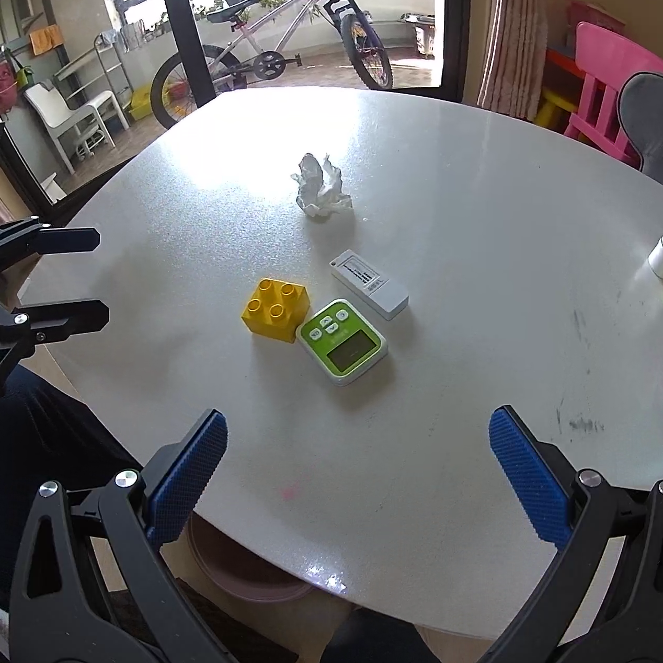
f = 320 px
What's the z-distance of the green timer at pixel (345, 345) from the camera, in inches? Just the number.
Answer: 7.2
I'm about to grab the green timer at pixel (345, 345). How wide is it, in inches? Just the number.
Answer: 1.5
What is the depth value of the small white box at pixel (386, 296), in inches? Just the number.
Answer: 7.8
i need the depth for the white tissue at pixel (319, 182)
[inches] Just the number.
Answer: 9.3
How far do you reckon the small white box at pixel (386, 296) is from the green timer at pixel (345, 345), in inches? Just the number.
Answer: 1.6
